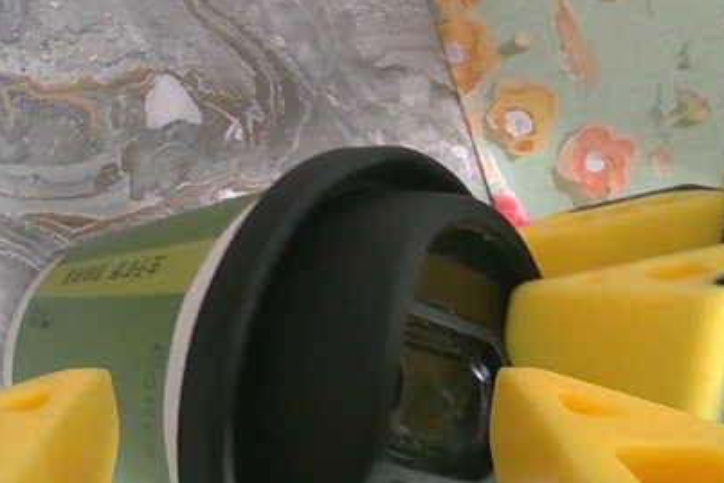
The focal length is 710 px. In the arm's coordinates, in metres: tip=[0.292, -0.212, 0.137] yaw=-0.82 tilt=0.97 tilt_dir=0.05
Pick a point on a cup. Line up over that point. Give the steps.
Cup: at (112, 330)
Where the gripper would land: (225, 397)
Error right in the image ≈ 0.003 m
Error up in the image ≈ 0.009 m
Image right, in the arm's axes = (cos(yaw), sin(yaw)) = (cos(-0.82), sin(-0.82)) = (0.682, -0.731)
Image up, in the arm's axes = (-sin(yaw), cos(yaw)) = (0.731, 0.682)
Move = error right * image right + error up * image up = 0.003 * (0.682, -0.731) + 0.009 * (0.731, 0.682) = (0.009, 0.004) m
New position = tip + move = (0.292, -0.212) + (0.009, 0.004) = (0.301, -0.208) m
Distance to move = sqrt(0.009^2 + 0.004^2) = 0.010 m
Lined up to begin with (within 0.02 m)? 0.010 < 0.02, so yes
